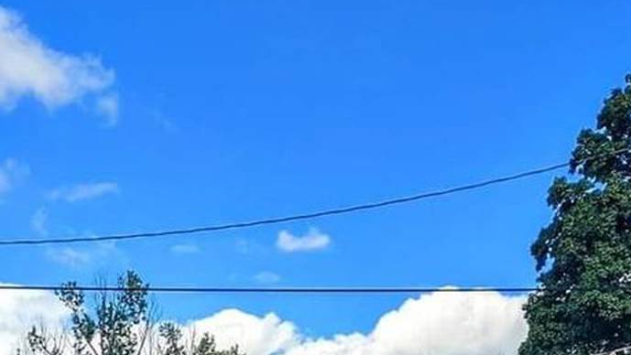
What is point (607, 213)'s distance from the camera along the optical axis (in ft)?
108

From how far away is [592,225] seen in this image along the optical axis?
32.8 metres

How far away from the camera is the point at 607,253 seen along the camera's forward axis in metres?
32.3

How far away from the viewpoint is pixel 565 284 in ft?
109

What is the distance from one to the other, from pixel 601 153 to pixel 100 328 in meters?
24.1

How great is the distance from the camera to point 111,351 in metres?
51.6

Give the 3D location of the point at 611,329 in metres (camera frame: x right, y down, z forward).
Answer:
(6.76, 3.49, 32.09)

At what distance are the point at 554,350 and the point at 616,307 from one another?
2111 mm

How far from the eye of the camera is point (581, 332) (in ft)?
106

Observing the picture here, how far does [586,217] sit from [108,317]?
78.4 ft

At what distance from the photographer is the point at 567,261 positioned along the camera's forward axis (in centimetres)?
3343

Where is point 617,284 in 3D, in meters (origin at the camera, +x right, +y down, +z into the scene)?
(6.84, 2.43, 31.85)

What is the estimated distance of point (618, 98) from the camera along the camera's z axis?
34628 mm

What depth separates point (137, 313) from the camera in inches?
2060

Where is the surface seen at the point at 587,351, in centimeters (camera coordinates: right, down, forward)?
(626, 403, 3229)
